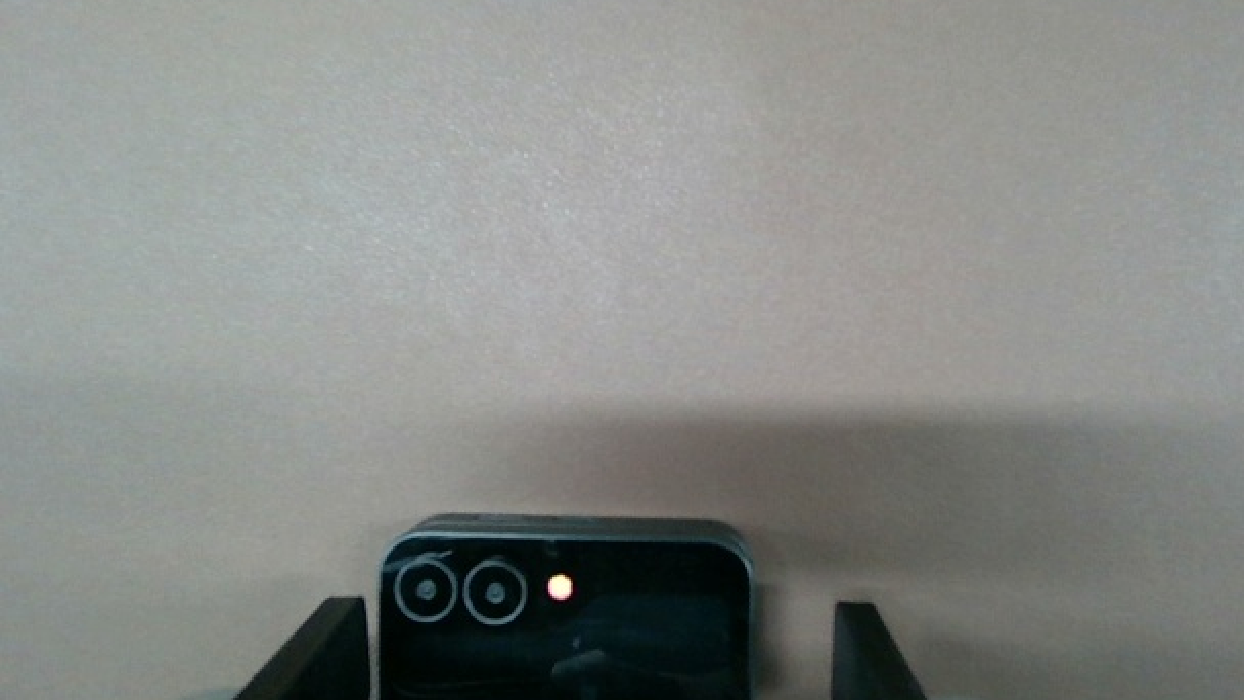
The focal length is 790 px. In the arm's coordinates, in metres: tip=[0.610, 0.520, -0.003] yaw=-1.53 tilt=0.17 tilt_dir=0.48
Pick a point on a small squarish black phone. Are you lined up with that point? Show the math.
Small squarish black phone: at (563, 688)
Where the gripper would land: (607, 621)
Gap right in the image ≈ -0.006 m
Gap up in the image ≈ -0.007 m
Image right, in the arm's axes = (cos(yaw), sin(yaw)) = (cos(-1.53), sin(-1.53)) = (0.041, -0.999)
Image up, in the arm's axes = (-sin(yaw), cos(yaw)) = (0.999, 0.041)
Move = gap right × image right + gap up × image up = -0.006 × (0.041, -0.999) + (-0.007) × (0.999, 0.041) = (-0.007, 0.006) m
Goal = tip + move = (0.610, 0.520) + (-0.007, 0.006) = (0.603, 0.526) m
Length of the move = √((-0.007)² + 0.006²) = 0.009 m
Lined up (within 0.02 m)? 0.009 < 0.02, so yes
